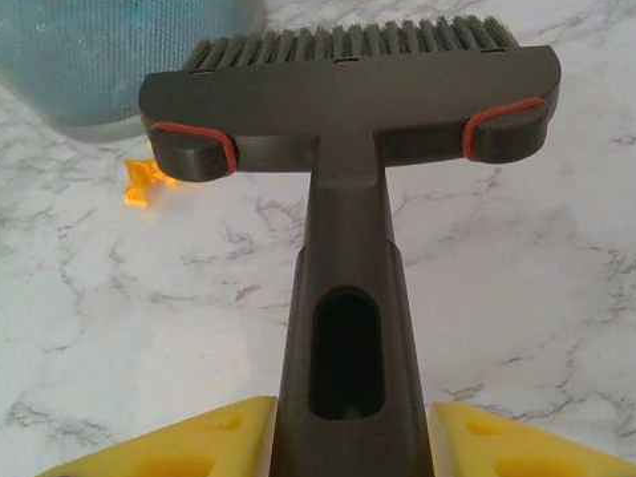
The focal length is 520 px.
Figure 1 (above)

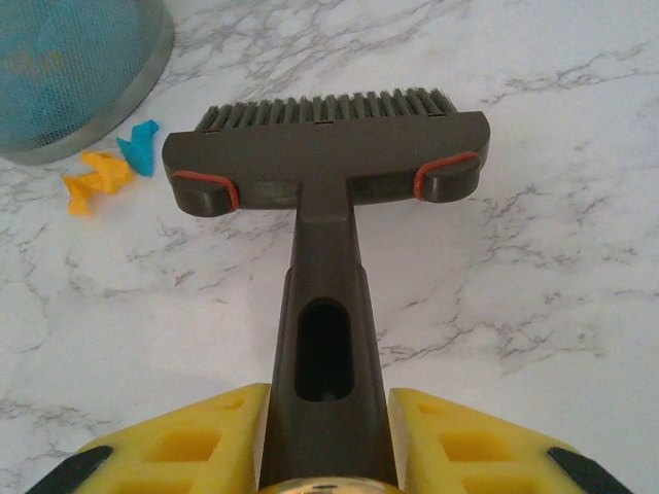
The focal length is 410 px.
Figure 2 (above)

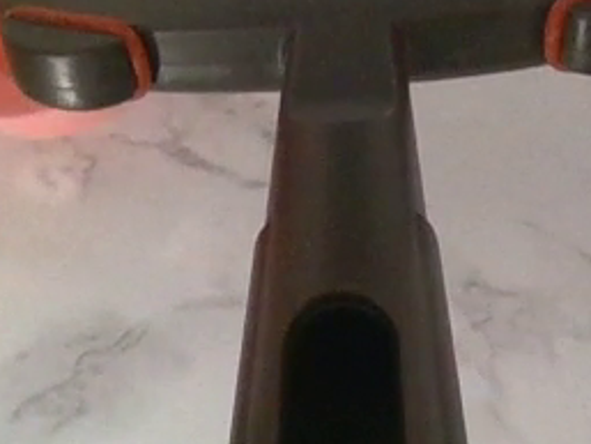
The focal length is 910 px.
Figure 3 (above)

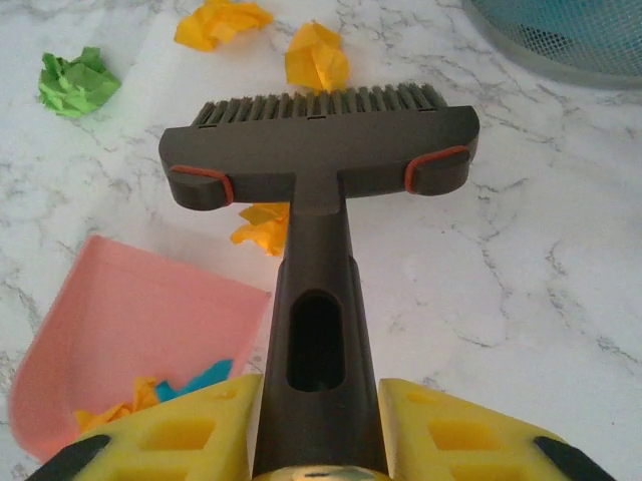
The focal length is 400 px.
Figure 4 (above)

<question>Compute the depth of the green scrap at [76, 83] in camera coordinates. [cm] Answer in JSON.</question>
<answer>{"answer_cm": 30.7}</answer>
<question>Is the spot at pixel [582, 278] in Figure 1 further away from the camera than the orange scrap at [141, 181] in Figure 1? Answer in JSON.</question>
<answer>{"answer": false}</answer>
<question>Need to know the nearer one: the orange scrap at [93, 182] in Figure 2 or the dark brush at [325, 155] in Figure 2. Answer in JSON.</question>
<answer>{"answer": "dark brush"}</answer>
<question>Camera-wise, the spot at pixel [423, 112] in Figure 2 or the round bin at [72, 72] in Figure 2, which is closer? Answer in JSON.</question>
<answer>{"answer": "spot at pixel [423, 112] in Figure 2"}</answer>
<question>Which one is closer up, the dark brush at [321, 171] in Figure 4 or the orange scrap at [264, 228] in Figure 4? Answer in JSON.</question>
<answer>{"answer": "dark brush"}</answer>
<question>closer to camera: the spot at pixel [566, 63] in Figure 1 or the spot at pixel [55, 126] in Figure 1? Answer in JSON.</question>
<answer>{"answer": "spot at pixel [566, 63] in Figure 1"}</answer>
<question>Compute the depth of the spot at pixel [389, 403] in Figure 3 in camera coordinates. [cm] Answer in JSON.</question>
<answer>{"answer_cm": 9.0}</answer>
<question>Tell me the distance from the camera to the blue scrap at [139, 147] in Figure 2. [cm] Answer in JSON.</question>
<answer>{"answer_cm": 31.1}</answer>
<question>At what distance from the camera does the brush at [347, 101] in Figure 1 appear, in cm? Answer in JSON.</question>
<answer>{"answer_cm": 15.9}</answer>
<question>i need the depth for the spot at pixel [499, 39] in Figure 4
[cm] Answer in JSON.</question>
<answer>{"answer_cm": 24.4}</answer>
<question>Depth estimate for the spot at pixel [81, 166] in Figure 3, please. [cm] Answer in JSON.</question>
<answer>{"answer_cm": 25.7}</answer>
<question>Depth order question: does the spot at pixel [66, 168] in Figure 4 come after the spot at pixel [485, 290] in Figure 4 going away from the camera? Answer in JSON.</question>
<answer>{"answer": true}</answer>
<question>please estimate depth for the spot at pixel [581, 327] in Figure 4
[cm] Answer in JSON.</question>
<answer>{"answer_cm": 21.5}</answer>
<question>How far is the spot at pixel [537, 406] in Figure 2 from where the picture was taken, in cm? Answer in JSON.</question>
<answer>{"answer_cm": 18.2}</answer>
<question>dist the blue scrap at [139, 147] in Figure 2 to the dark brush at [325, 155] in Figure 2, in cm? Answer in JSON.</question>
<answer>{"answer_cm": 21.6}</answer>
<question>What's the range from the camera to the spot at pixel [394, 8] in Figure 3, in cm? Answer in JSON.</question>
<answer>{"answer_cm": 14.5}</answer>
